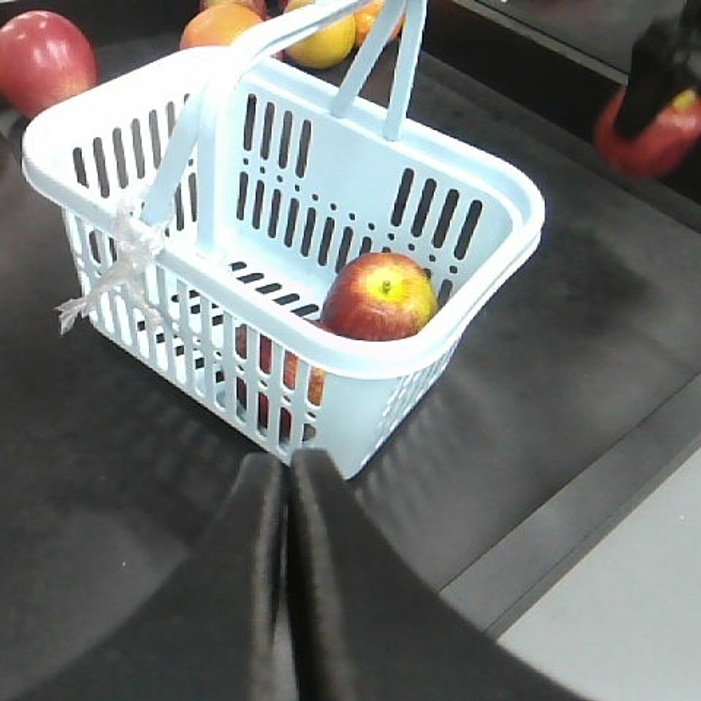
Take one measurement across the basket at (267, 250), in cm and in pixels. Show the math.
Real span ≈ 24.8 cm
Opposite edges: (116, 342), (452, 139)
Apparent span = sqrt((452 - 116)^2 + (342 - 139)^2) = 393 px
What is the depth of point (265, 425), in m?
0.44
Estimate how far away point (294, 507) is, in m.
0.10
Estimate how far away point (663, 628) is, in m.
0.39
